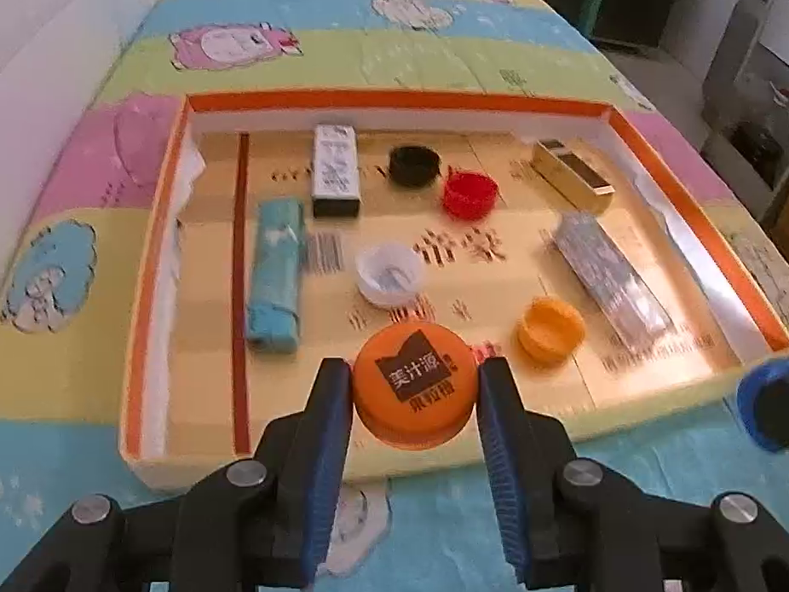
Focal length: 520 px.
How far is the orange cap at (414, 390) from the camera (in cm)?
12.5
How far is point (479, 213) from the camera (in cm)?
28.4
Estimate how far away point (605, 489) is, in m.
0.074
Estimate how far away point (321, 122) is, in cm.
32.5
